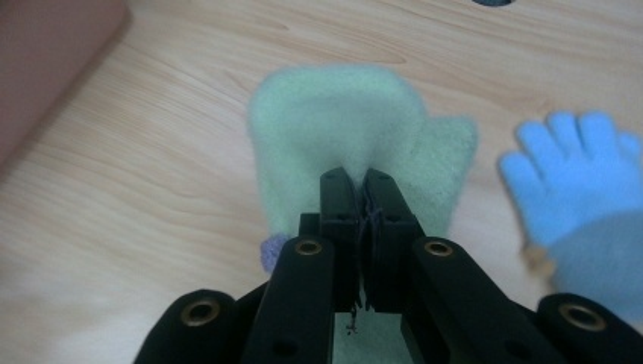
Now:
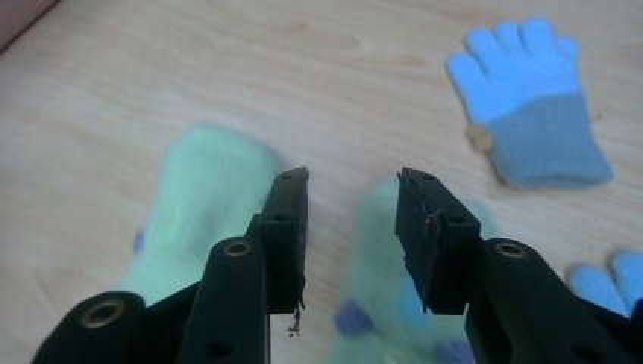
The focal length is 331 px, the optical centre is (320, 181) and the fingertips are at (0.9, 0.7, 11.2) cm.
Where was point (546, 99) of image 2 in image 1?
[612, 216]
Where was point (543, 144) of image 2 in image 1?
[613, 278]
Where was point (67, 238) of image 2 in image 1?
out of view
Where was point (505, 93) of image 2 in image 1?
[566, 205]
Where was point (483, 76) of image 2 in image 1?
[540, 183]
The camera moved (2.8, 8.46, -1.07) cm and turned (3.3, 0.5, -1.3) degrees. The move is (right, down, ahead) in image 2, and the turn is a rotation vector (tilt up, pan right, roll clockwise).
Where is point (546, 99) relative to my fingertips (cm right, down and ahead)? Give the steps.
Match in image 1: (612, 216)
Lens distortion: small
With the camera's turn undone = (612, 216) rotated by (-3.3, -0.5, 1.3) degrees = (608, 242)
Shift in y = 242 - 99 = 143 px
Pixels from centre = 242 - 181 = 61 px
Depth = (focal length × move down - pixels from centre × move ahead) / shift = (331 × 8.46 - 61 × (-1.07)) / 143 = (2800.26 - (-65.27)) / 143 = 2865.53 / 143 = 20.0 cm
Right of the camera ≈ 13.8 cm
Down from the camera ≈ -5.1 cm
From the fingertips = (right, down, depth) - fingertips = (13.8, -5.1, 20.0) - (0.9, 0.7, 11.2) = (12.9, -5.8, 8.8) cm
Would the fingertips close on that exact spot? no
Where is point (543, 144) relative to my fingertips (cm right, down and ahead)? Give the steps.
Match in image 1: (613, 278)
Lens distortion: small
With the camera's turn undone = (613, 278) rotated by (-3.3, -0.5, 1.3) degrees = (611, 305)
Shift in y = 305 - 144 = 161 px
Pixels from centre = 305 - 181 = 124 px
Depth = (focal length × move down - pixels from centre × move ahead) / shift = (331 × 8.46 - 124 × (-1.07)) / 161 = (2800.26 - (-132.68)) / 161 = 2932.94 / 161 = 18.2 cm
Right of the camera = (x - centre x) × depth / focal length = (543 - 320) × 18.2 / 331 = 12.3 cm
Down from the camera = (y - centre y) × depth / focal length = (144 - 181) × 18.2 / 331 = -2.0 cm
From the fingertips = (right, down, depth) - fingertips = (12.3, -2.0, 18.2) - (0.9, 0.7, 11.2) = (11.4, -2.7, 7.0) cm
Would the fingertips close on that exact spot? no
